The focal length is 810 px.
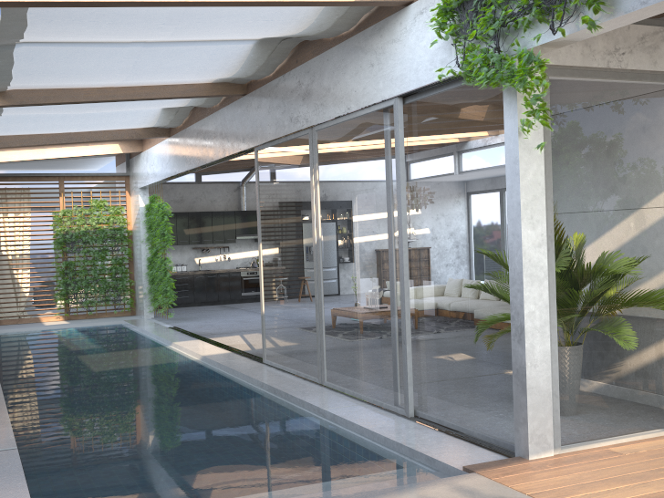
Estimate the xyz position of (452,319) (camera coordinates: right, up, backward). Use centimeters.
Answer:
(95, -56, -639)

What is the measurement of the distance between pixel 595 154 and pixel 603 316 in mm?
1149

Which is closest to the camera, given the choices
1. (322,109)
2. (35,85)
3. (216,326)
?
(322,109)

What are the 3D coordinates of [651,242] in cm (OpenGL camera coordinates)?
(233, 5, -597)

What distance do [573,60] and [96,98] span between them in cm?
602

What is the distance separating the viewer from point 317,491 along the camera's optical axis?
205 inches

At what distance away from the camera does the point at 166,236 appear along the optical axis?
1561 cm

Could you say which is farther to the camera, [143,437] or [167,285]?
[167,285]

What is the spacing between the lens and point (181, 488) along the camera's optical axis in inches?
211

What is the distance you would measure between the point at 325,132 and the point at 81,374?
4.63m

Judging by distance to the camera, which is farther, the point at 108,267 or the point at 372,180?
the point at 108,267

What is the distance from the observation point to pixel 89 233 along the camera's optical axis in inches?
672

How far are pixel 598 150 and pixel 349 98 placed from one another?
2.65 m

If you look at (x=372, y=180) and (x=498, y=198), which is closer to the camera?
(x=498, y=198)

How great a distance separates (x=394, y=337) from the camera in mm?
7085

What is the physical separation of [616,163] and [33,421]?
5594 millimetres

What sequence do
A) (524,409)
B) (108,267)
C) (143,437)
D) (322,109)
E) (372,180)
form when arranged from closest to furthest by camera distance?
(524,409)
(143,437)
(372,180)
(322,109)
(108,267)

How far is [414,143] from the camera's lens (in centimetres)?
681

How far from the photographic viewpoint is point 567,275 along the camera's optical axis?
565cm

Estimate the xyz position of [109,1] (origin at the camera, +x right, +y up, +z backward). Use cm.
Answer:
(-154, 171, -556)

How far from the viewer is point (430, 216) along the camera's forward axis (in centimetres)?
662

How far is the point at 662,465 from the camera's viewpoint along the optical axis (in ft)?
17.1

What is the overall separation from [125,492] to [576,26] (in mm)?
4084
